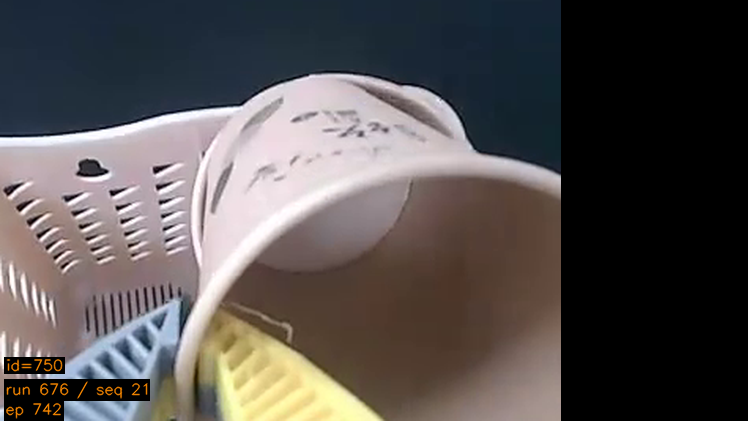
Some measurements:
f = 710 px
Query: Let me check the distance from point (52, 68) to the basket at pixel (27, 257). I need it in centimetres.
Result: 16.2 centimeters.
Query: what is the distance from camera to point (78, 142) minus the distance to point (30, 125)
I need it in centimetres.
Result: -16.8 centimeters.
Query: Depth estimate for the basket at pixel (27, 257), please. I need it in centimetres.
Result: 25.5 centimeters.
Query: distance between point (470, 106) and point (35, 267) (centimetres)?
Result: 25.9 centimeters.
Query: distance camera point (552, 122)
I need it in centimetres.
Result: 41.5 centimeters.
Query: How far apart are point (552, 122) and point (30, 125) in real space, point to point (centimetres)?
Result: 28.7 centimeters.
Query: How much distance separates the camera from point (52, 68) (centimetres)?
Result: 38.2 centimeters.
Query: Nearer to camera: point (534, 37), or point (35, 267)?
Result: Point (35, 267).
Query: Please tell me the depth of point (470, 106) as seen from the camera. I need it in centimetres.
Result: 41.1 centimeters.
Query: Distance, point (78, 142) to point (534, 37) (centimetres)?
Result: 32.0 centimeters.
